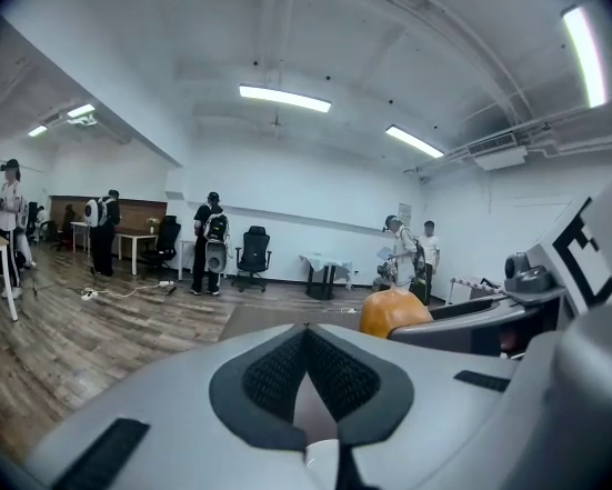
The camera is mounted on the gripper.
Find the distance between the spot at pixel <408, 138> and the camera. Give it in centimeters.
215.8

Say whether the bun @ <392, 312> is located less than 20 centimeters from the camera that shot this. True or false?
True.

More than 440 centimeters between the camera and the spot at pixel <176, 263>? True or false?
False.

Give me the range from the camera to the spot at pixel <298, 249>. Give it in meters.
3.545

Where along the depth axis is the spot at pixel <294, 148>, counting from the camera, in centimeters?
323.5

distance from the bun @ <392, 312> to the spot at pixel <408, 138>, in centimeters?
308.7

